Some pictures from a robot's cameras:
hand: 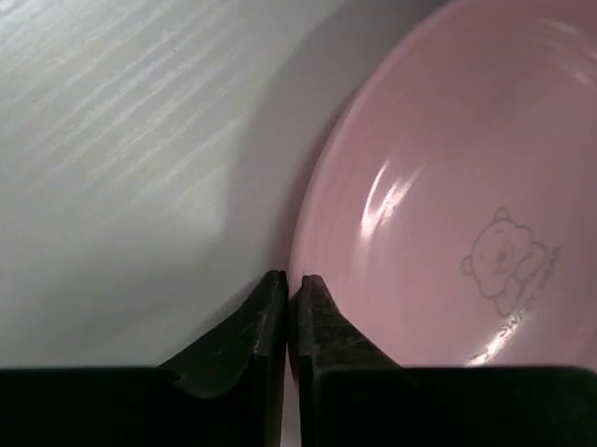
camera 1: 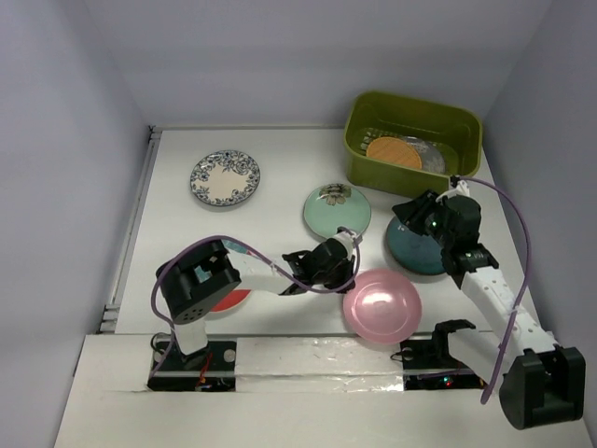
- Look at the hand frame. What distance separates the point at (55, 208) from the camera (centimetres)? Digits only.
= 12.6
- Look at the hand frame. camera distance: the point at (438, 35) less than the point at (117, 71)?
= nope
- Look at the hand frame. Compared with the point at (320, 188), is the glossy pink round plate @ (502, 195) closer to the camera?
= nope
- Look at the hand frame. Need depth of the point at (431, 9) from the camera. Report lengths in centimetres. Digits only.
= 16.7
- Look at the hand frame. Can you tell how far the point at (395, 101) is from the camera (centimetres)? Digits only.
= 15.7
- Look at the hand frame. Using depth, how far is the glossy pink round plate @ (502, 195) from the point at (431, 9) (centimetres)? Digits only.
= 7.0
